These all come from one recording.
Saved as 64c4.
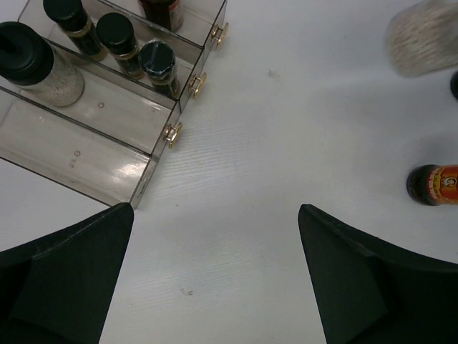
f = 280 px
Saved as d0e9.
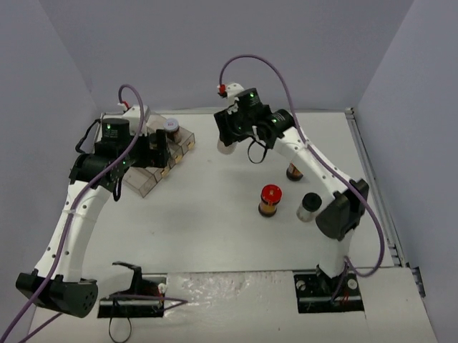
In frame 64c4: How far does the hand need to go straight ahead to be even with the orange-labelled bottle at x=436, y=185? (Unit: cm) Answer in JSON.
{"answer_cm": 16.2}

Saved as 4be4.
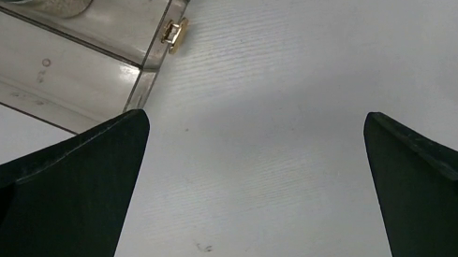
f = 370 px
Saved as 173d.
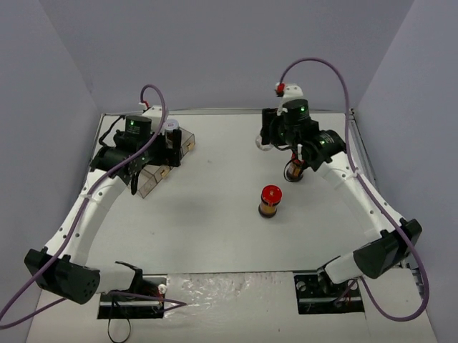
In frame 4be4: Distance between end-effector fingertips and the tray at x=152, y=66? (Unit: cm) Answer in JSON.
{"answer_cm": 23.0}

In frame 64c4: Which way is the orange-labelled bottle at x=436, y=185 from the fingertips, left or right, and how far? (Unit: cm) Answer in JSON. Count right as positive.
{"right_cm": 30.6}

